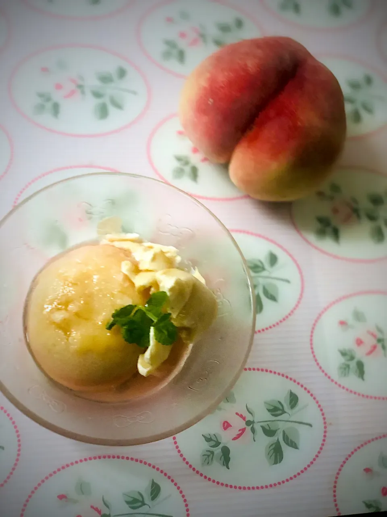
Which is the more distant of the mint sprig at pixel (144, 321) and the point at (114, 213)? That's the point at (114, 213).
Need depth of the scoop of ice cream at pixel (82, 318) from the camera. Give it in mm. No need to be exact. 325 mm or so.
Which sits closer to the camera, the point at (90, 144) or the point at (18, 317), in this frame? The point at (18, 317) is in front.
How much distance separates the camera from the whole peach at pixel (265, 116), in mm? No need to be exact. 366 mm.
